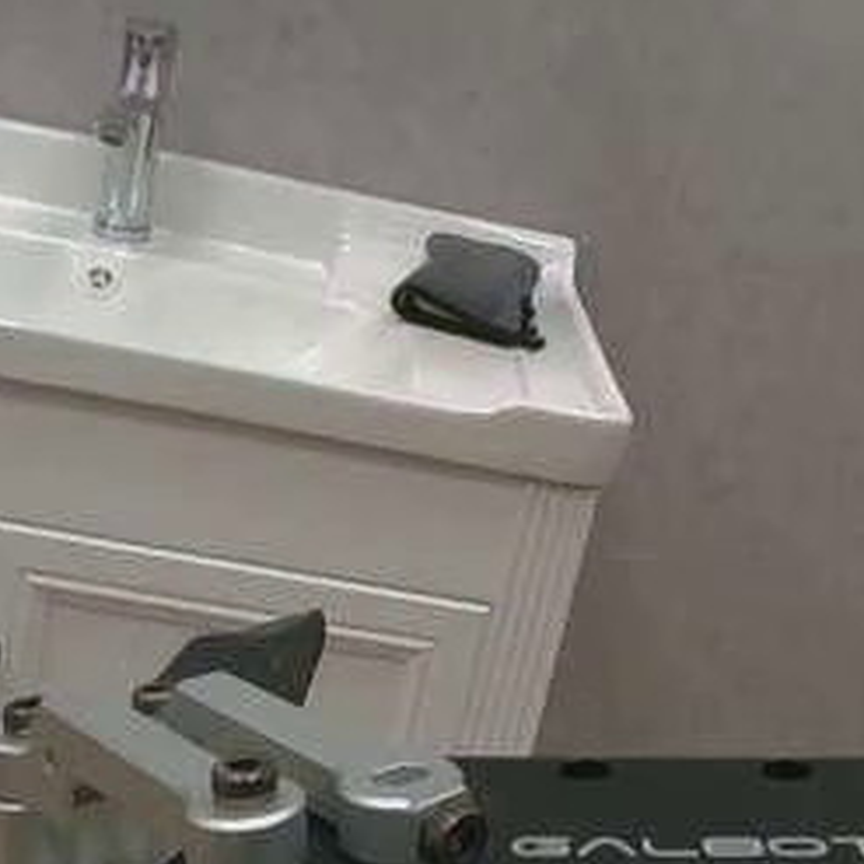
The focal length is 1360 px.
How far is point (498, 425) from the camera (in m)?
0.835
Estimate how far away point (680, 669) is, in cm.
140.9
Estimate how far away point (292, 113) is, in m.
1.227
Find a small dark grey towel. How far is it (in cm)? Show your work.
Pixel: (473, 288)
Opposite edges: (409, 273), (532, 303)
Size in the image = sqrt((532 - 409)^2 + (303 - 273)^2) = 127 px
Actual size ≈ 10.4 cm
Distance = focal length * actual size / size in the image = 1360 * 10.4 / 127 = 111.4 cm
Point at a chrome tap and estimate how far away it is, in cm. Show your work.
Pixel: (148, 50)
Opposite edges: (113, 240), (146, 18)
Size in the image = sqrt((146 - 113)^2 + (240 - 18)^2) = 224 px
Actual size ≈ 19.1 cm
Distance = focal length * actual size / size in the image = 1360 * 19.1 / 224 = 116.0 cm
